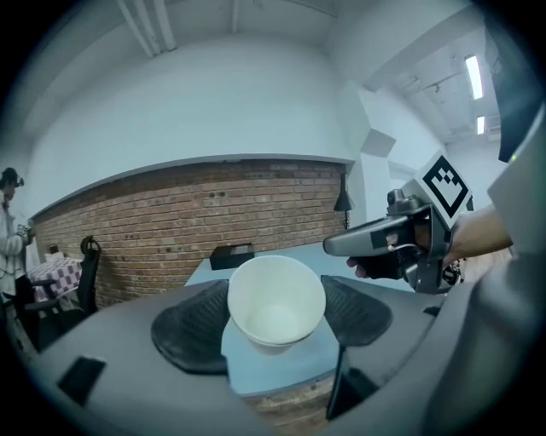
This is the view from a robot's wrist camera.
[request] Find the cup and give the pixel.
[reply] (275, 301)
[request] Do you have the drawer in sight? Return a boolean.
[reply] false
